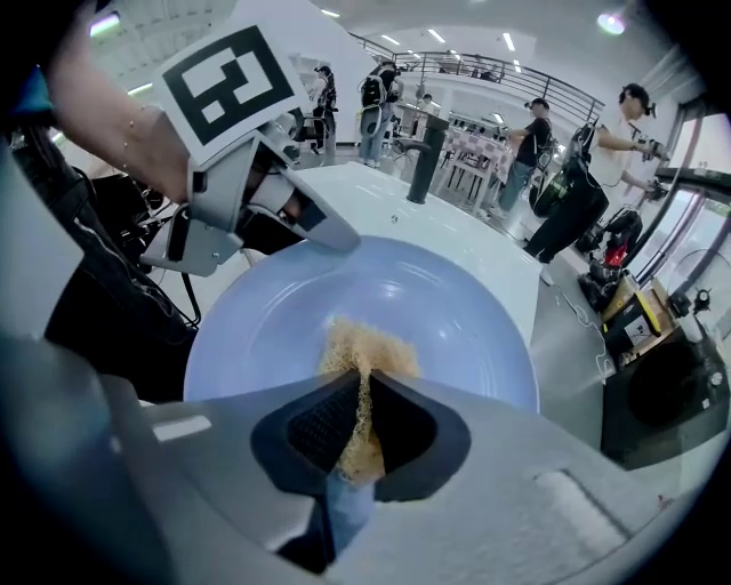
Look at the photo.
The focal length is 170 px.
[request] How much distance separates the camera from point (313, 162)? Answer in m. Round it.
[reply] 2.26 metres.
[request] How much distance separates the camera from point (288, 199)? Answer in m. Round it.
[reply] 0.10 metres.
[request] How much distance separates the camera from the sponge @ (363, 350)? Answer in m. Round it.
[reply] 0.11 metres.
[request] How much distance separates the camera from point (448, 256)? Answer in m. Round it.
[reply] 0.26 metres.
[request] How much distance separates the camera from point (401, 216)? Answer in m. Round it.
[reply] 0.32 metres.
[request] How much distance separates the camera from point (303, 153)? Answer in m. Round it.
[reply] 2.61 metres.
